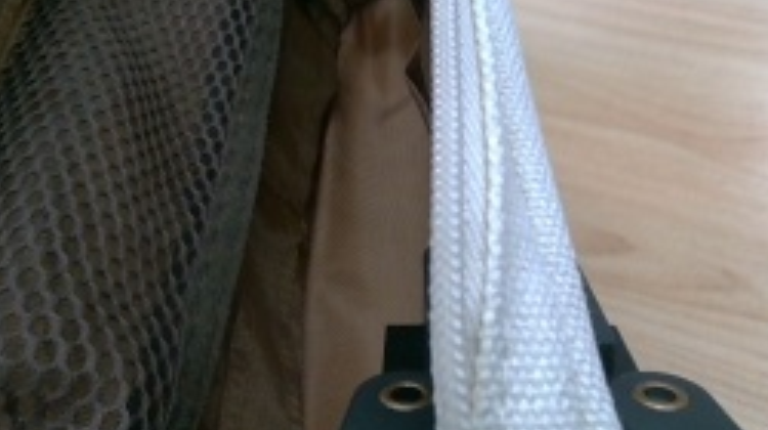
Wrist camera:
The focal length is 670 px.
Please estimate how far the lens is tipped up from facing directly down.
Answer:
approximately 42 deg
